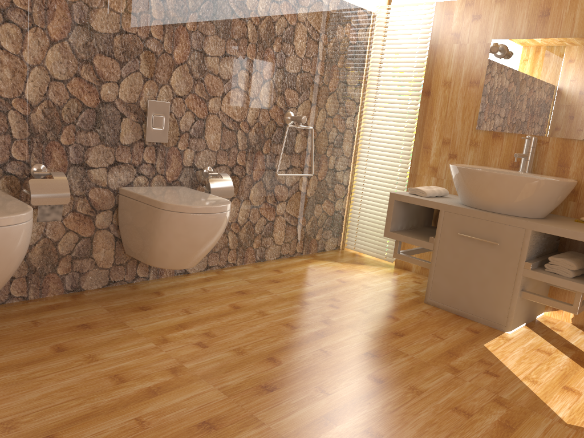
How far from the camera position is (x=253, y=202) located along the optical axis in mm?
3063

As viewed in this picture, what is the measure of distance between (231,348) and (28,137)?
3.93 ft

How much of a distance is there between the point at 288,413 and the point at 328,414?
13cm

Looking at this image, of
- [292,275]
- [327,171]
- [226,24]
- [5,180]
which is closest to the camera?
[5,180]

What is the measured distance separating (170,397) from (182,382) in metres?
0.10

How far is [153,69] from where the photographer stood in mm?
2413

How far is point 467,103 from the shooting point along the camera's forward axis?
10.2 feet

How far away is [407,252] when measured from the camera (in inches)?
120

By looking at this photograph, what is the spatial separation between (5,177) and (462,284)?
2.21 metres

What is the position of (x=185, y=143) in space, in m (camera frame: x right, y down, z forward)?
(-0.55, -0.39, 2.63)

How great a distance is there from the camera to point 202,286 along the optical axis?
2.69 meters

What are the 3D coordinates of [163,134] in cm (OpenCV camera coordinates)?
(-64, -42, 251)

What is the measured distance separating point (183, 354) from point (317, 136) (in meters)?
1.87

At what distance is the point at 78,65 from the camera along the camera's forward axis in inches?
85.2

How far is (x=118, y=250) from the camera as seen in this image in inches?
98.0

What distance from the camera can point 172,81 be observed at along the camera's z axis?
2500 mm

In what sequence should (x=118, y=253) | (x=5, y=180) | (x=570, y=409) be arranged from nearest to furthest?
(x=570, y=409) < (x=5, y=180) < (x=118, y=253)

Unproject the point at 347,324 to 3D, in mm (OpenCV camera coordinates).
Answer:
(264, 500, 2401)

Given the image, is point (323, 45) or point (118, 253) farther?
point (323, 45)

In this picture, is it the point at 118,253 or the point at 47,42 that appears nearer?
the point at 47,42

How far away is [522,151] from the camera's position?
2.90 metres

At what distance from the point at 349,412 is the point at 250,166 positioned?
1686mm

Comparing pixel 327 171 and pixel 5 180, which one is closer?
pixel 5 180
